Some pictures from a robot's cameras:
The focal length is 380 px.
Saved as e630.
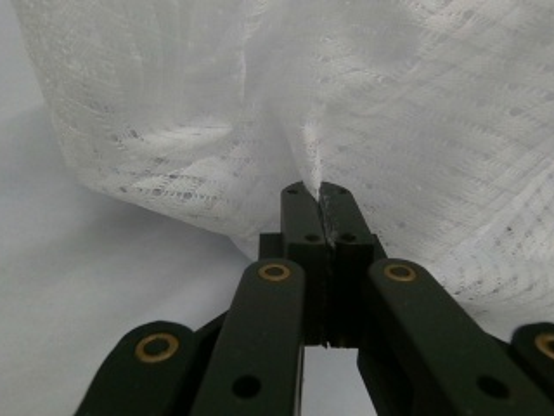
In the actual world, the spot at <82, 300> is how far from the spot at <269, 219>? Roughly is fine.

Around 69 mm, point to point.

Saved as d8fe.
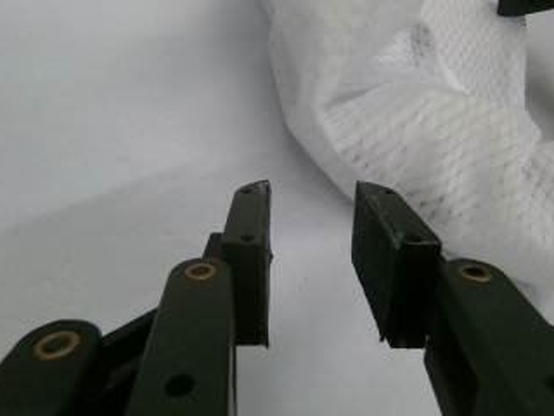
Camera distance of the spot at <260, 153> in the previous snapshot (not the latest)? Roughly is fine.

154 mm from the camera.

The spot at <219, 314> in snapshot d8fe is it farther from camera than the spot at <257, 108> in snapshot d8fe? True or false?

false

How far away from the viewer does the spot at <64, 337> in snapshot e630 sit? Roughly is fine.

116 mm.

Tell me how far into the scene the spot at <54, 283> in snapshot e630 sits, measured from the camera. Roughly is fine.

121 mm, roughly.

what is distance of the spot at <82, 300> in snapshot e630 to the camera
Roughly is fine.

Looks like 122 mm.

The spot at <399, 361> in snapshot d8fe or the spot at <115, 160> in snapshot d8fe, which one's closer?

The spot at <115, 160> in snapshot d8fe, by the look of it.

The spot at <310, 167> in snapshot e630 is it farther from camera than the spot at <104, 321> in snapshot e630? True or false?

true

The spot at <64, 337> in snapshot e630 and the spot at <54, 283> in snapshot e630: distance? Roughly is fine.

It comes to 18 mm.

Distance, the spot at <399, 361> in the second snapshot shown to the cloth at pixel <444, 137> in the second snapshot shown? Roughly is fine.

That's roughly 97 mm.

